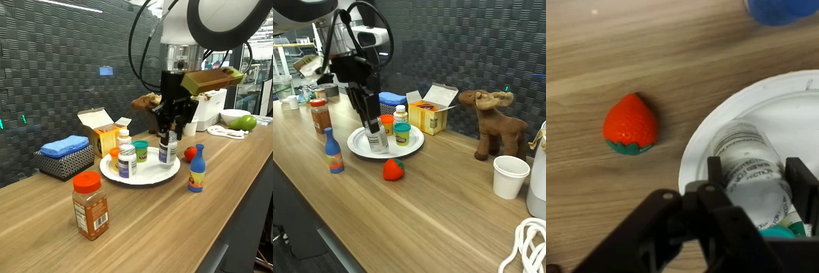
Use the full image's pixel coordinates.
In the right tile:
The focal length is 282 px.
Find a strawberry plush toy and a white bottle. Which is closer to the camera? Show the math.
Strawberry plush toy: pixel (631, 123), depth ~ 21.2 cm
White bottle: pixel (742, 141), depth ~ 18.4 cm
Depths: 18.4 < 21.2
Closer: white bottle
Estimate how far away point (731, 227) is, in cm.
9.2
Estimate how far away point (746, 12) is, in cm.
20.8
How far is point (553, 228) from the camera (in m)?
0.321
